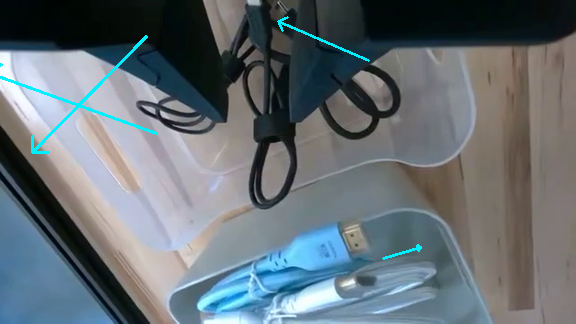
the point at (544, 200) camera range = 8.6 inches.
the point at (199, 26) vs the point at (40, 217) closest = The point at (199, 26).
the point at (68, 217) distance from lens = 11.8 inches.
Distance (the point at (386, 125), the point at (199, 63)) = 6.5 inches.
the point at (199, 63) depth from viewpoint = 3.1 inches.
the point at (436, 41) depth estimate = 1.4 inches.
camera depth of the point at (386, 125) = 8.3 inches.
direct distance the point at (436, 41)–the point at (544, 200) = 10.3 inches.
